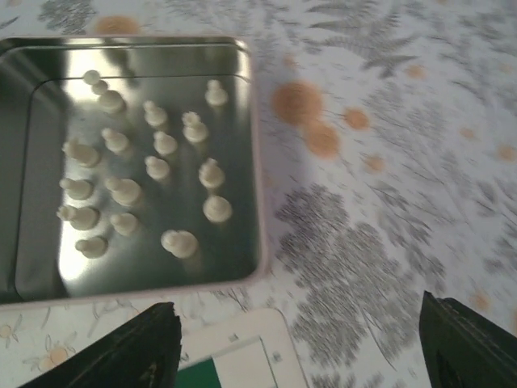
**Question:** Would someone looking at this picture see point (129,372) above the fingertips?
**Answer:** No

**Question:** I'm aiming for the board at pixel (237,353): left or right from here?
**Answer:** Left

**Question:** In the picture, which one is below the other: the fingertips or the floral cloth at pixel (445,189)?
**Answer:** The fingertips

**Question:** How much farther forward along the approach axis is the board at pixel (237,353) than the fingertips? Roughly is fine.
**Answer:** Approx. 0.11 m

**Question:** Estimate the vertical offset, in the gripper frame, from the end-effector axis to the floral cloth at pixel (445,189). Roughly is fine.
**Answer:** Down by 0.05 m

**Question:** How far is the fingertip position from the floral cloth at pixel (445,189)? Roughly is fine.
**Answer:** Approx. 0.25 m

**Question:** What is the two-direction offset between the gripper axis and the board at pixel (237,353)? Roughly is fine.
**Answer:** Left by 0.05 m / down by 0.14 m

